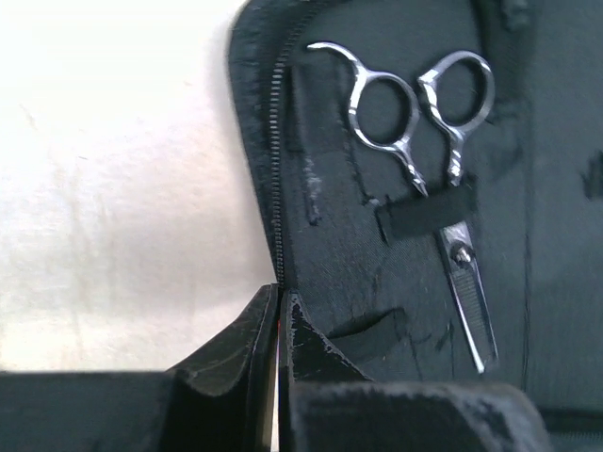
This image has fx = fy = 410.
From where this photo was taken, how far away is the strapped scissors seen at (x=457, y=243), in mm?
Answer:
~172 millimeters
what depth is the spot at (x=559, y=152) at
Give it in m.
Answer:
~0.166 meters
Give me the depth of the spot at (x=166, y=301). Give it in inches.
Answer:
~6.6 inches
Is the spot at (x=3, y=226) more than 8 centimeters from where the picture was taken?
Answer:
yep
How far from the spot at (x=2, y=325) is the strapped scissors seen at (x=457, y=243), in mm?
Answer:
~192 millimeters
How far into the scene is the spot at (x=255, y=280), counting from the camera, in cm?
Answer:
~17.0 centimeters
